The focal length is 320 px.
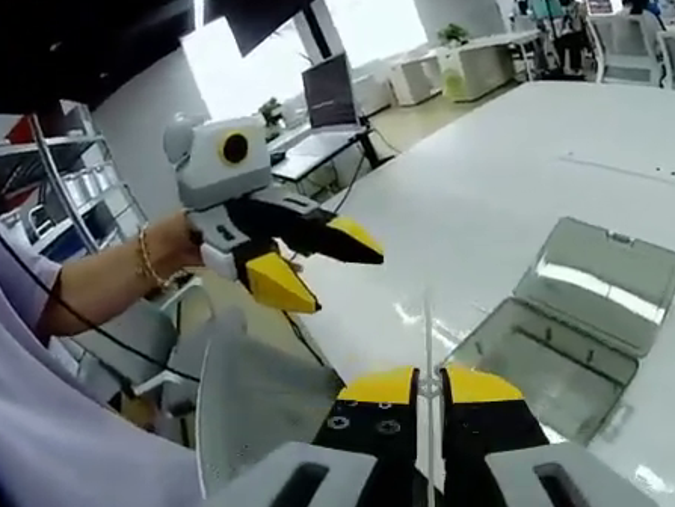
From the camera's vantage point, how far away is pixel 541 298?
287mm

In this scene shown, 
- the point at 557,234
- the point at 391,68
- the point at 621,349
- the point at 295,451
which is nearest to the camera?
the point at 295,451

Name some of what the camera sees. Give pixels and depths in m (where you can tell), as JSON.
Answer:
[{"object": "divider", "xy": [428, 356]}, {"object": "fixture", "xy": [574, 328], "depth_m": 0.234}]

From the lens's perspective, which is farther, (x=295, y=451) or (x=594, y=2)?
(x=594, y=2)

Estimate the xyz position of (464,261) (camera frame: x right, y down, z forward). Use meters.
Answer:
(0.187, 0.014, 0.445)

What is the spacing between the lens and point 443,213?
0.569m

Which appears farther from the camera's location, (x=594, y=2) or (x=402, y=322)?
(x=594, y=2)

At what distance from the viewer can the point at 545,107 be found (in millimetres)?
740

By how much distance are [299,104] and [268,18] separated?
2.469m

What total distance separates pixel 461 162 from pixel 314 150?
47.1 centimetres

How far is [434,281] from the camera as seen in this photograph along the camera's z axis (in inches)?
17.58

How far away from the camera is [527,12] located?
268.2 centimetres

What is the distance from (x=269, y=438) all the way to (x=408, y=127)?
3.856m

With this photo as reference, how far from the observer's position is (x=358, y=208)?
2.453ft

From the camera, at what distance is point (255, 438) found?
25.6 centimetres

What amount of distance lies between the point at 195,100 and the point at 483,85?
3.983m

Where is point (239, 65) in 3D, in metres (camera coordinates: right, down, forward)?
(-1.570, -2.572, 3.840)

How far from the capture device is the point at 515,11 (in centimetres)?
284.0
